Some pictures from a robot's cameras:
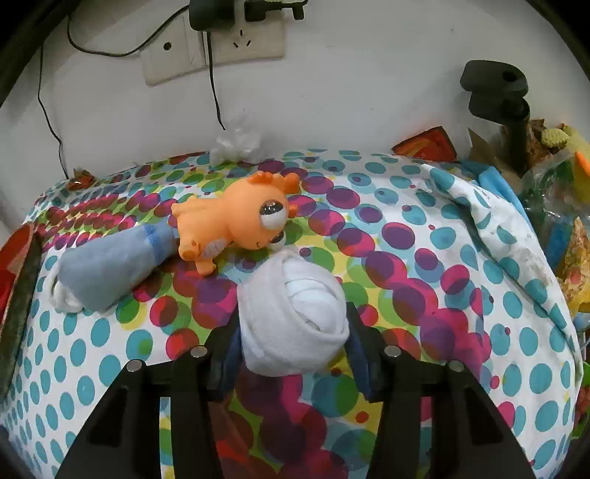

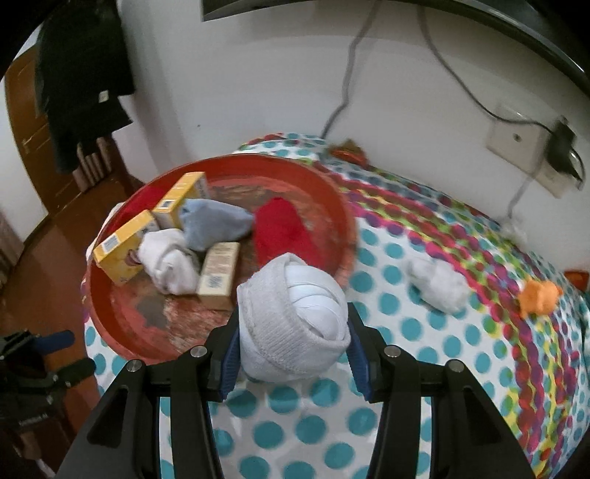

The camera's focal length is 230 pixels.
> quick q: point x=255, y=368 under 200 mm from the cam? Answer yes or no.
Yes.
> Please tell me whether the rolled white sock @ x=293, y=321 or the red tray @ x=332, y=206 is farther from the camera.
The red tray.
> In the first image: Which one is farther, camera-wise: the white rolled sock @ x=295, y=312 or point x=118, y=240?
Point x=118, y=240.
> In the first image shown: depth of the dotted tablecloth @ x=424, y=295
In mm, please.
129 mm.
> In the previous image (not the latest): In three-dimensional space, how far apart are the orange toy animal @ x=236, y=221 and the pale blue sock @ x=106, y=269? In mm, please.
97 mm.
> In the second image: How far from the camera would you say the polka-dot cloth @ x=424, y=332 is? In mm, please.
180 mm.
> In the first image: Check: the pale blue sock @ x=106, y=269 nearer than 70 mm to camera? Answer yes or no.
No.
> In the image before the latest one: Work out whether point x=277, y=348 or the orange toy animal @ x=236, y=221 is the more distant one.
The orange toy animal @ x=236, y=221.
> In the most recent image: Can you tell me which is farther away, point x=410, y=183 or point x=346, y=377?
Point x=410, y=183.
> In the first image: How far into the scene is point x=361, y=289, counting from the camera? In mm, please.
136 mm.
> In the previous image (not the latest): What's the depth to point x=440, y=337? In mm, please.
109 mm.
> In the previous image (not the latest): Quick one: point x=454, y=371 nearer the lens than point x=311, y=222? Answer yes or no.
Yes.
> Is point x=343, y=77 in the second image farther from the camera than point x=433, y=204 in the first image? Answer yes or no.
Yes.
